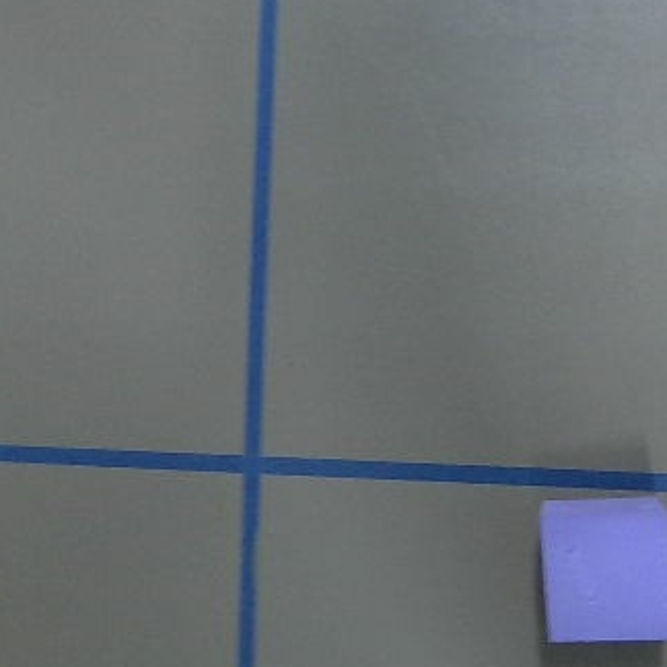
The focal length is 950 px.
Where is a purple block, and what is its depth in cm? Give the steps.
Pixel: (608, 550)
Edges: (606, 500), (613, 640)
Size in pixels = √((613 − 606)² + (640 − 500)²) = 140 px
Real size ≈ 6.4 cm
Depth = focal length × real size / size in pixels = 950 × 6.4 / 140 = 43.4 cm
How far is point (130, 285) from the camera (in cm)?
54.6
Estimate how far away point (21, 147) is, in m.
0.55
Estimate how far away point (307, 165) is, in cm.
53.8
